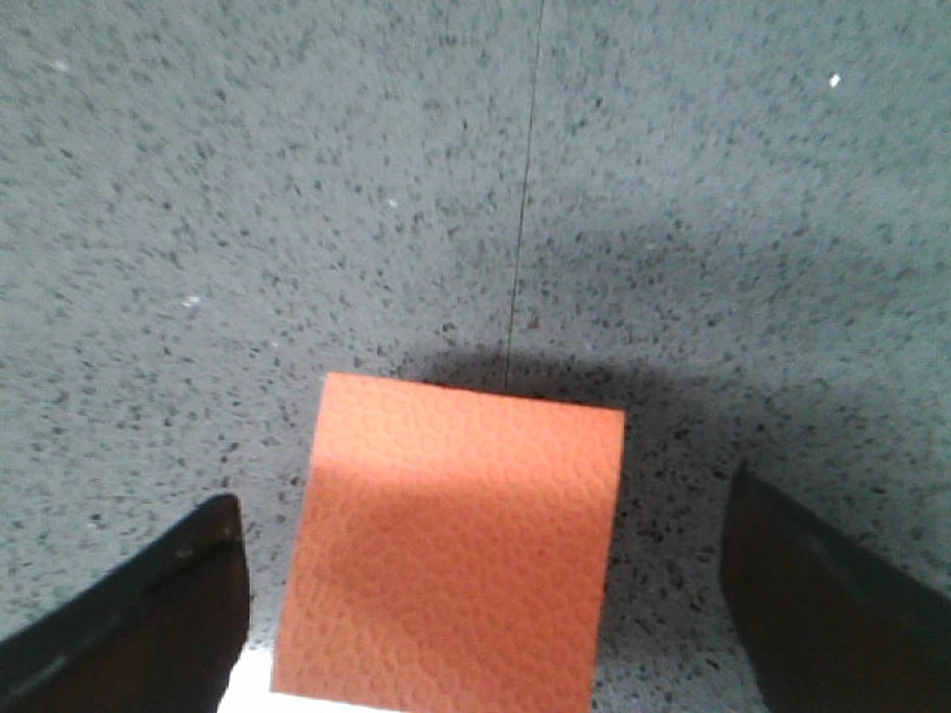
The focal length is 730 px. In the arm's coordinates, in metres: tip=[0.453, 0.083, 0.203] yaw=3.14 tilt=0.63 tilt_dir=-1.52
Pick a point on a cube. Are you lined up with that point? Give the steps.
Cube: at (453, 542)
Where the gripper would land if lowered vertically: (494, 540)
Gap right in the image ~ -0.008 m
Gap up in the image ~ -0.001 m
Image right, in the arm's axes = (cos(yaw), sin(yaw)) = (cos(3.14), sin(3.14)) = (-1.000, 0.002)
Image up, in the arm's axes = (-sin(yaw), cos(yaw)) = (-0.002, -1.000)
Move = gap right * image right + gap up * image up = -0.008 * (-1.000, 0.002) + (-0.001) * (-0.002, -1.000) = (0.008, 0.001) m
Goal = tip + move = (0.453, 0.083) + (0.008, 0.001) = (0.461, 0.084) m
Distance to move = sqrt(0.008**2 + 0.001**2) = 0.008 m
Lined up (within 0.02 m)? 0.008 < 0.02, so yes
